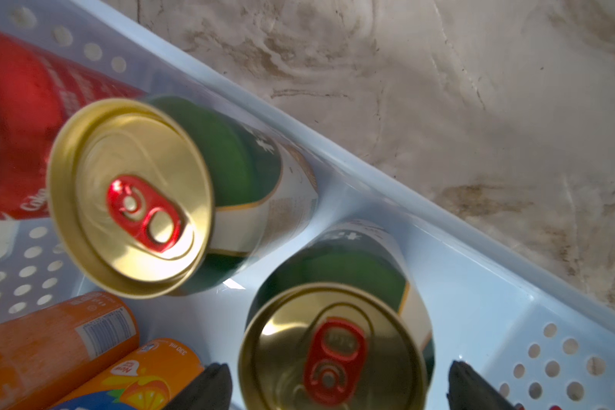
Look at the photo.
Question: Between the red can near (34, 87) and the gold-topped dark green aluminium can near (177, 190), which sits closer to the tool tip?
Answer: The gold-topped dark green aluminium can.

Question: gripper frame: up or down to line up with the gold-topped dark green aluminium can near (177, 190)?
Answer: Up.

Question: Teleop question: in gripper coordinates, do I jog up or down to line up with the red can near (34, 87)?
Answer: Up.

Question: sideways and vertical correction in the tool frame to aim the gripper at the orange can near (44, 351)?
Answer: Left: 178 millimetres, down: 43 millimetres.

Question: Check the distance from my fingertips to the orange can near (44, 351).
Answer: 188 millimetres.

